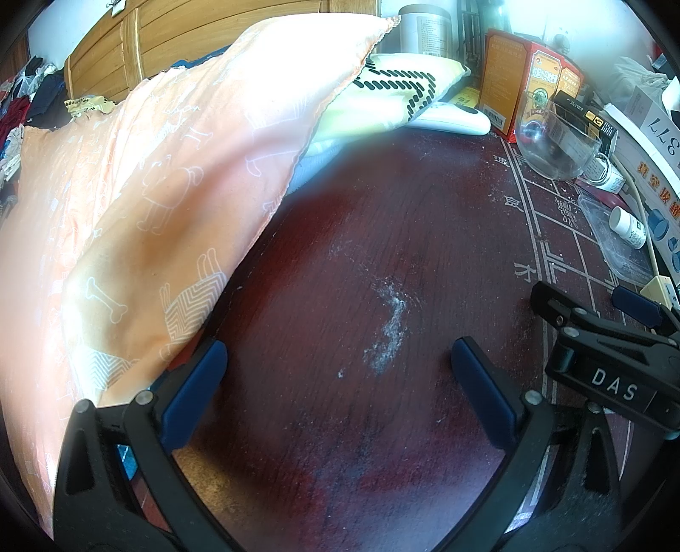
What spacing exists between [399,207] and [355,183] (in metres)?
0.04

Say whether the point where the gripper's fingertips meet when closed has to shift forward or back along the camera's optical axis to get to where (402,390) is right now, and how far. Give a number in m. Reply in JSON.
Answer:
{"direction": "back", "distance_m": 0.028}

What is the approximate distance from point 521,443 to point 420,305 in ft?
0.30

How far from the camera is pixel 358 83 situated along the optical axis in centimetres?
15.3

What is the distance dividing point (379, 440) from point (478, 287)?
0.10 m

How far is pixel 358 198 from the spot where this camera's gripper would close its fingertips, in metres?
0.10

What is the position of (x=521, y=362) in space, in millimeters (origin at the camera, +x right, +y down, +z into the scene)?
(99, 49, 106)

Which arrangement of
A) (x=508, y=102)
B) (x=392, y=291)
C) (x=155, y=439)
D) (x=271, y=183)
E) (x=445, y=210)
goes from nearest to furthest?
(x=155, y=439)
(x=271, y=183)
(x=392, y=291)
(x=445, y=210)
(x=508, y=102)

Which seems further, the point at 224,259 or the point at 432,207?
the point at 432,207

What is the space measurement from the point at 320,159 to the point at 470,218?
11.5 centimetres

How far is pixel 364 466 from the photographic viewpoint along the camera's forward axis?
82 millimetres

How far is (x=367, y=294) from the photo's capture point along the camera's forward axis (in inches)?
5.19

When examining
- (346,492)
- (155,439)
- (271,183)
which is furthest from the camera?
(271,183)

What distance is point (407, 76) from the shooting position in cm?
17.9

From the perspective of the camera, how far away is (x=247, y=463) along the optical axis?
0.08m

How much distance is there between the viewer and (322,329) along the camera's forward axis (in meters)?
0.12

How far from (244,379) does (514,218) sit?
0.713 feet

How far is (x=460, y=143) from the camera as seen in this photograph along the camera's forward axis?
23.9 centimetres

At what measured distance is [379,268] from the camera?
14.1 centimetres

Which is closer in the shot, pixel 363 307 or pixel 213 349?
pixel 213 349

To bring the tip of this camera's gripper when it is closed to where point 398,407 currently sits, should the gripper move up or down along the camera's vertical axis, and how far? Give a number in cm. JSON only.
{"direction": "down", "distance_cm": 2.1}

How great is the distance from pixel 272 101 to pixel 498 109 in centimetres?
34.4

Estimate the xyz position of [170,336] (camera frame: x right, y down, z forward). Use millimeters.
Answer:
(-66, 26, 87)

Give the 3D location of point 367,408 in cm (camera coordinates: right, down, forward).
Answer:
(1.4, 5.8, 9.7)

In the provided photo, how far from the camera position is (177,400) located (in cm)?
6.0

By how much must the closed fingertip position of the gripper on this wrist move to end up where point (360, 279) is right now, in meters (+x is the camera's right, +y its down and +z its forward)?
(0.012, -0.032, 0.011)

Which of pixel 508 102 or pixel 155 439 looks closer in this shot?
pixel 155 439
